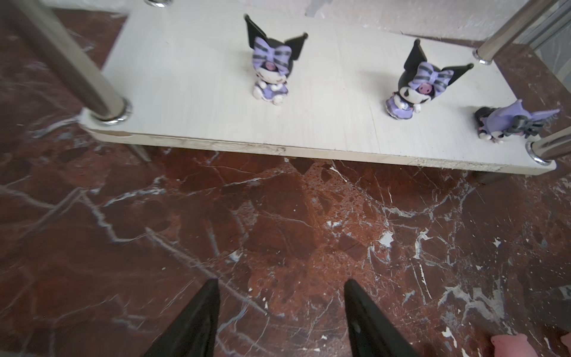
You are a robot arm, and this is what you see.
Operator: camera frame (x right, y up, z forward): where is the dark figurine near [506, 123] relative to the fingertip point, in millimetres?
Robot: 234, 104, 116
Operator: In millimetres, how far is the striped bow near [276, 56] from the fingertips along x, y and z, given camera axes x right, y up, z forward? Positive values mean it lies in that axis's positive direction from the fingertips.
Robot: -6, 142, 67
